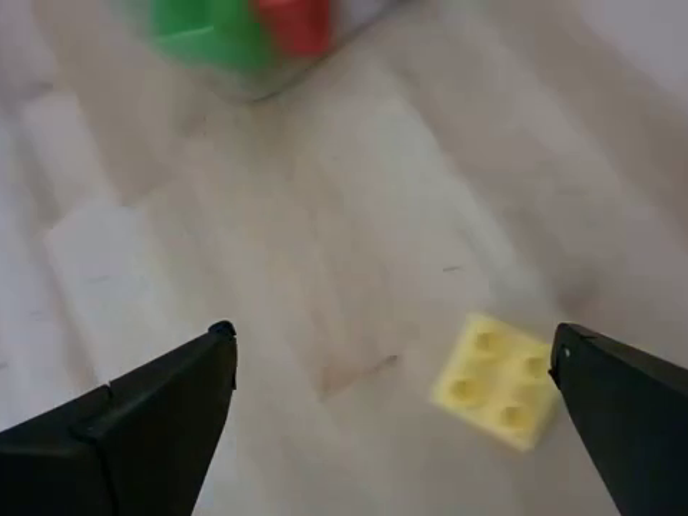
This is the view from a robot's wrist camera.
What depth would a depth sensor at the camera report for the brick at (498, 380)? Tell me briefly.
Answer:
15.1 centimeters.
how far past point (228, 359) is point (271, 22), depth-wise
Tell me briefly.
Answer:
8.3 centimeters more distance.
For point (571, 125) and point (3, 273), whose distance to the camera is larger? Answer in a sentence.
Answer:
That would be point (3, 273).
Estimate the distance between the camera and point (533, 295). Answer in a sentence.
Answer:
The camera is 15.8 centimeters from point (533, 295).
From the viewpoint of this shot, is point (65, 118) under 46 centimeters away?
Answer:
yes
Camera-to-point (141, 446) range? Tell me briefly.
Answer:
Roughly 6.8 centimeters.
